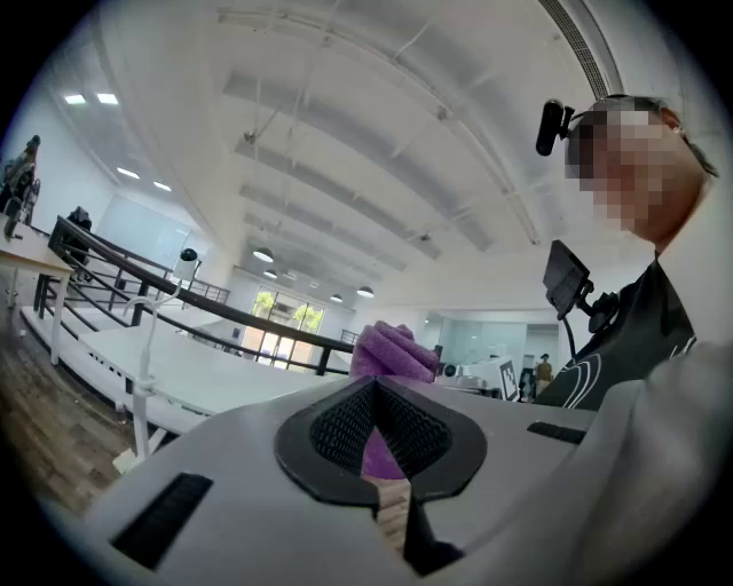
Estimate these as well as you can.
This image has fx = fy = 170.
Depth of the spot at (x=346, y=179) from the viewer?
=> 3.18 m
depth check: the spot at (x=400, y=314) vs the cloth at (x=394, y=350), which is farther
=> the spot at (x=400, y=314)
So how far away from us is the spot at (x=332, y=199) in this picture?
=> 3.84 m
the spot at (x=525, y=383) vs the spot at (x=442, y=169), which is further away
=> the spot at (x=525, y=383)
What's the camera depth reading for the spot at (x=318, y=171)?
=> 3.08 m
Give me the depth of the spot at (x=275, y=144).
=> 2.49 m
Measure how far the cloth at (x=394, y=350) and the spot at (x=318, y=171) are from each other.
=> 4.04 m
